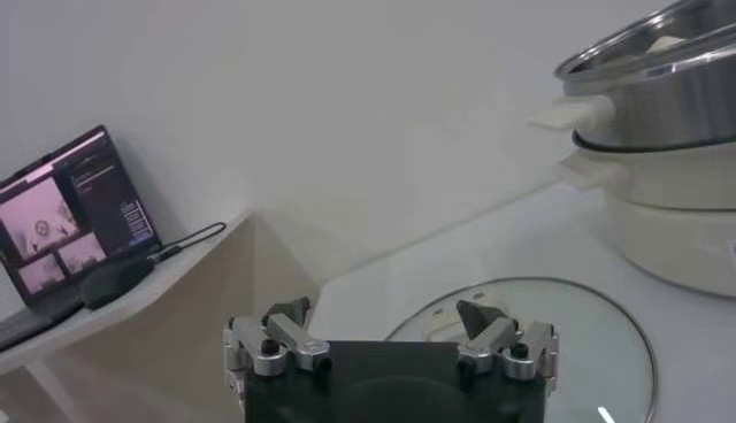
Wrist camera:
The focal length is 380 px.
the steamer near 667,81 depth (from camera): 0.27 m
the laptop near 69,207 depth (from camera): 0.75 m
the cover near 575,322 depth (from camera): 0.37 m
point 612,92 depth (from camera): 0.30 m
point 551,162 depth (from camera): 0.66 m
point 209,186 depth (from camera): 0.74 m
